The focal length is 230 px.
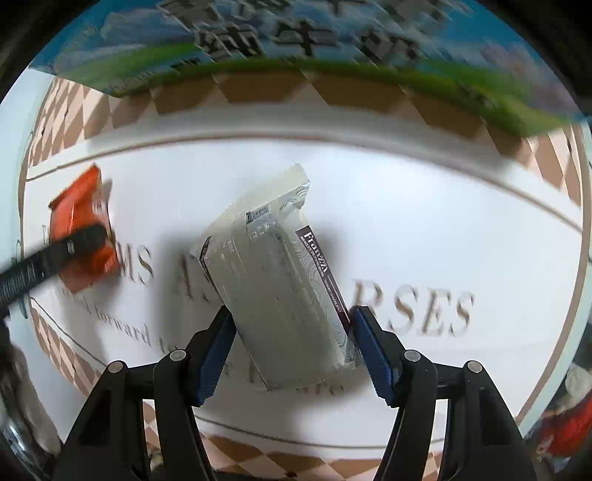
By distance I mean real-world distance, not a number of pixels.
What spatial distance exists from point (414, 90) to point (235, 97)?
100mm

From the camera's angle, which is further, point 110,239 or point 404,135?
point 110,239

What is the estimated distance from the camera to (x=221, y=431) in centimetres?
13.6

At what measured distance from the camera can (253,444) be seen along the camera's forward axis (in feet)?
0.439

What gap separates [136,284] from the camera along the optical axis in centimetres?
12.7

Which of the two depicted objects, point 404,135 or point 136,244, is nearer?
point 404,135

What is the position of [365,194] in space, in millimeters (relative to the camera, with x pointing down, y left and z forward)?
(-27, -34, 102)

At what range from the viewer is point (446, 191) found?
9.6 centimetres

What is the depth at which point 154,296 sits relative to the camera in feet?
0.411

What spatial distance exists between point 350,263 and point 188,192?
9.3 cm

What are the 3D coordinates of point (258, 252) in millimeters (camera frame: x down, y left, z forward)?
(1, 15, 92)

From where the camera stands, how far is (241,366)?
0.123m

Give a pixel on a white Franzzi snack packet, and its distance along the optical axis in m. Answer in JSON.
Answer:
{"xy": [278, 274], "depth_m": 0.093}

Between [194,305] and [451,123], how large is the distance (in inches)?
7.15

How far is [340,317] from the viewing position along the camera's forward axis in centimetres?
9.9

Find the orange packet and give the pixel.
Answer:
(80, 218)

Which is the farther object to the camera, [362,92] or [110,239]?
[110,239]

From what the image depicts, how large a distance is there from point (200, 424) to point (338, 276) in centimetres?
17.0

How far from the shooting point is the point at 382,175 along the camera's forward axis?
0.100 m
